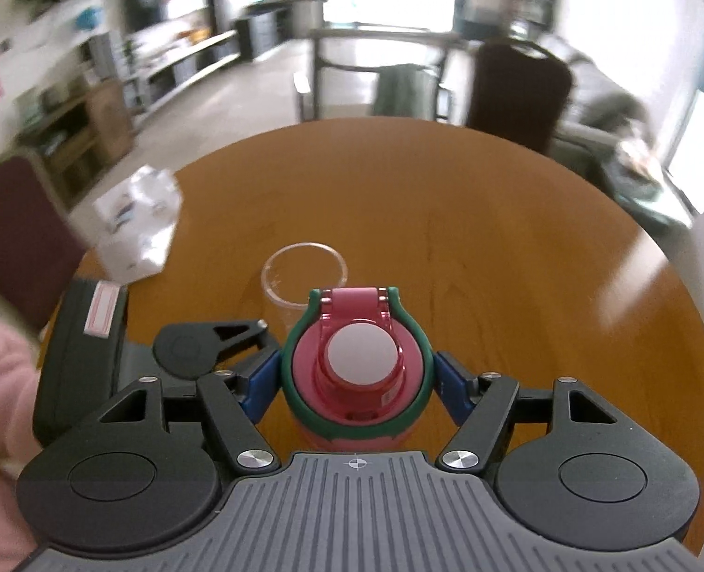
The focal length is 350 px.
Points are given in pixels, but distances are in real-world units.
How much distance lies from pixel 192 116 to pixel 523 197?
113.70 inches

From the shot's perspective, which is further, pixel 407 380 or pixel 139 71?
pixel 139 71

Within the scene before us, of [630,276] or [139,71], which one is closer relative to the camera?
[630,276]

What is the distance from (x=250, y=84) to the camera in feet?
9.590

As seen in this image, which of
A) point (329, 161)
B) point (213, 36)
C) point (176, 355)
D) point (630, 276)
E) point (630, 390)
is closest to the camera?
point (176, 355)

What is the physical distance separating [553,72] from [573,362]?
1.085 metres

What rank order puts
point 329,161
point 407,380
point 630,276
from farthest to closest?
point 329,161, point 630,276, point 407,380

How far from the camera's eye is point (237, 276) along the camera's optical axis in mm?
422

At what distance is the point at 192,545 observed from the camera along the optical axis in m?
0.040

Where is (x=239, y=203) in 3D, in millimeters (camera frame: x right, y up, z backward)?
(-177, 129, -514)

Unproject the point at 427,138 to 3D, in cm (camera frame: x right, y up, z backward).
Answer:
(15.1, 29.8, -64.4)

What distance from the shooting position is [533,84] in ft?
3.122

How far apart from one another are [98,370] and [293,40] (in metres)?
5.135

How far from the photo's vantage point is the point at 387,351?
0.387ft

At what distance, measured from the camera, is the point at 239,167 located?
582 mm

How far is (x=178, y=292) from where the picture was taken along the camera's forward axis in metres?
0.406

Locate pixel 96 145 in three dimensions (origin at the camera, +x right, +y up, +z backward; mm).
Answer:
(-1864, 1022, -1855)

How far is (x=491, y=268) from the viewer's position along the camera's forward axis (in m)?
0.428

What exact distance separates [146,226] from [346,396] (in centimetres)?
41.9

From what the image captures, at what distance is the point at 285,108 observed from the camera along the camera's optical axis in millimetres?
2437

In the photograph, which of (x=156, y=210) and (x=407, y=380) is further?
(x=156, y=210)

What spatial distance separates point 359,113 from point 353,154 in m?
0.552

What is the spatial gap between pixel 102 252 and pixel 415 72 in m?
0.966
